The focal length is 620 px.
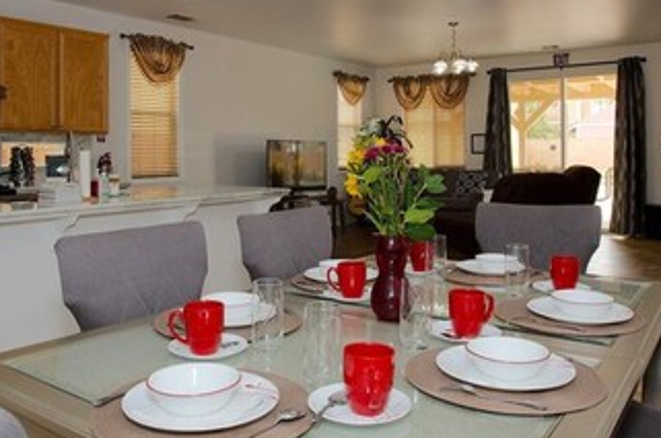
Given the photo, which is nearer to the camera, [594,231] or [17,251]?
[594,231]

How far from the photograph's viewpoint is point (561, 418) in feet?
3.34

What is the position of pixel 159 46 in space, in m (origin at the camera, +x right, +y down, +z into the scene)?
(-1.84, -1.87, 6.45)

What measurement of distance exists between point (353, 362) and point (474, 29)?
667 centimetres

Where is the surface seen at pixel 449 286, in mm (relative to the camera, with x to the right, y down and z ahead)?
(349, 192, 1867)

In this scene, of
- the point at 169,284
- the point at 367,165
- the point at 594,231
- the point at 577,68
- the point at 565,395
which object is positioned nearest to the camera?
the point at 565,395

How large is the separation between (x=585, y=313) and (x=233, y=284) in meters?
3.02

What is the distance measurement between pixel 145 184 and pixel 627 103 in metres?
6.25

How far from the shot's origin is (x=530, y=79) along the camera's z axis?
9.04m

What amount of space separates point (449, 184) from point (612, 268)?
2837 millimetres

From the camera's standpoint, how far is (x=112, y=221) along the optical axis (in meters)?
3.49

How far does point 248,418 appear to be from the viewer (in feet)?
3.11

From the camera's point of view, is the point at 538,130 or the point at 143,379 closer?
the point at 143,379

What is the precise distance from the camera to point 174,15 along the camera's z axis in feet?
20.4

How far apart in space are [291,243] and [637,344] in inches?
48.5

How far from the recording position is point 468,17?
634 cm

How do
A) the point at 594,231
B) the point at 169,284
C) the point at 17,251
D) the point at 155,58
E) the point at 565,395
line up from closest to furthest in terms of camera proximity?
the point at 565,395 → the point at 169,284 → the point at 594,231 → the point at 17,251 → the point at 155,58

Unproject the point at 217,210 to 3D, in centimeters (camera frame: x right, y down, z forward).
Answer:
(-75, -7, 409)

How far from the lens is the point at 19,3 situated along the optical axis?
5.36 meters

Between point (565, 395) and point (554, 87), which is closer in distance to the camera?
point (565, 395)

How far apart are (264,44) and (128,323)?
22.5 ft

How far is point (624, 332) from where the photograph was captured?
1460mm

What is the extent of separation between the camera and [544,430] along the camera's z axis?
0.97 metres
